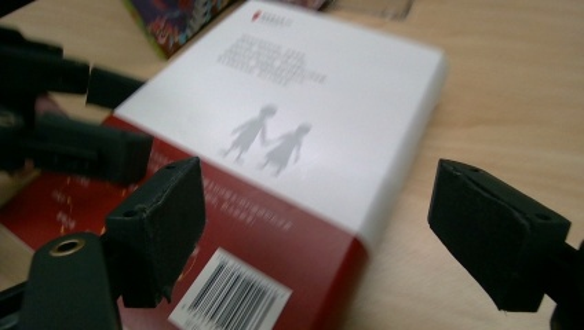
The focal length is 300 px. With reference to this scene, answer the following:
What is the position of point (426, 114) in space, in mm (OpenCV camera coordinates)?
(76, -28, 167)

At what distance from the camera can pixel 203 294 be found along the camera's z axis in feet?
0.370

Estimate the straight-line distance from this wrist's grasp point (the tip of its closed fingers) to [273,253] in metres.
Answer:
0.034

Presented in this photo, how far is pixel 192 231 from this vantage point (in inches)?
3.38

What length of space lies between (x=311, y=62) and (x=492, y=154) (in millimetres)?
124

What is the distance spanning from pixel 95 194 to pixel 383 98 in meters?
0.156

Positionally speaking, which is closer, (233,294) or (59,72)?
(233,294)

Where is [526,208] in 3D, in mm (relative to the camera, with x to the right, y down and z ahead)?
(50, 9, 63)

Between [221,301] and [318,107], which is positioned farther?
[318,107]

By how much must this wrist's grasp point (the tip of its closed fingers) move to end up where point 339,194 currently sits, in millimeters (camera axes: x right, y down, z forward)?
(12, 7, 20)

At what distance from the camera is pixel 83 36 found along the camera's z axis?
32.7 centimetres

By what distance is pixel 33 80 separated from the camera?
0.497 feet

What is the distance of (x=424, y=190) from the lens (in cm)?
17.2

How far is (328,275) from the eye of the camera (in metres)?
0.113

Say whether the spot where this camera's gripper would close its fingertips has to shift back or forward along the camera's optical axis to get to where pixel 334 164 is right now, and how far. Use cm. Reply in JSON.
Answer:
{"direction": "forward", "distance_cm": 2.9}

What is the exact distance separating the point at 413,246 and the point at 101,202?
15.5 centimetres

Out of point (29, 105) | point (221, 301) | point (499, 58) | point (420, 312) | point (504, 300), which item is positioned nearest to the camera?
point (504, 300)

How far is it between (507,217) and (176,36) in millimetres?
300

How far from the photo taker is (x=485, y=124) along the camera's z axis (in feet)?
0.646

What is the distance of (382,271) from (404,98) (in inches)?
3.65

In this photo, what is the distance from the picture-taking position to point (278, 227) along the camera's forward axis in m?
0.125

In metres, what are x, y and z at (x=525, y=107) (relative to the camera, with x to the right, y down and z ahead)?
(0.160, -0.039, 0.203)

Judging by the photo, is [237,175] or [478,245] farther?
[237,175]

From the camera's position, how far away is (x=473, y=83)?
22.3 cm

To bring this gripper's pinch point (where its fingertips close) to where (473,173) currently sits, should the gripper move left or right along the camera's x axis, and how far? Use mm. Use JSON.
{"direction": "right", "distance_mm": 39}

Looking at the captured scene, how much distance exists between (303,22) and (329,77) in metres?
0.056

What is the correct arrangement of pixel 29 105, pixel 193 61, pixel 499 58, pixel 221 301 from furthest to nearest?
pixel 499 58 → pixel 193 61 → pixel 29 105 → pixel 221 301
